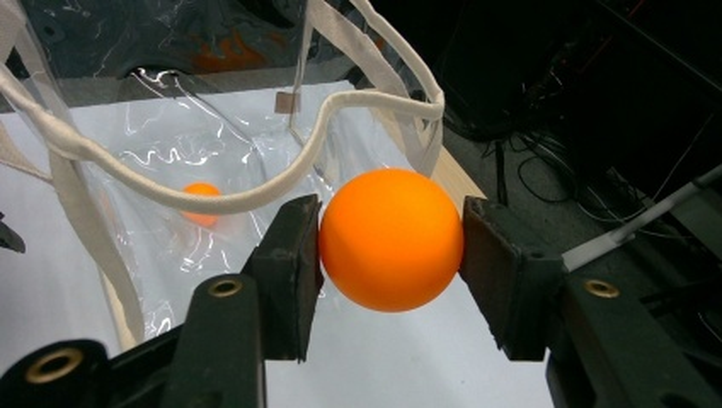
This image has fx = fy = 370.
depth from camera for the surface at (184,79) Around 37.8 centimeters.
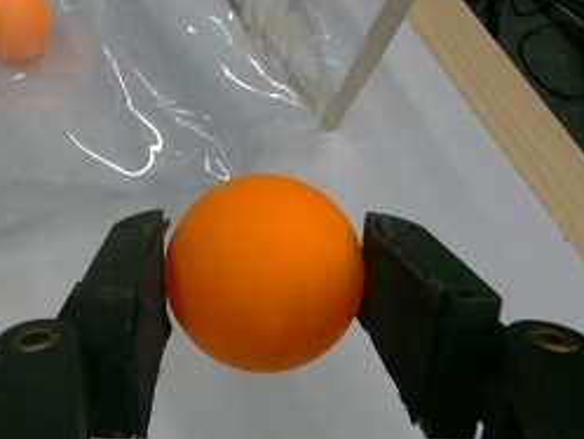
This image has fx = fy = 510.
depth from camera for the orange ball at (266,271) Around 7.8 centimeters.
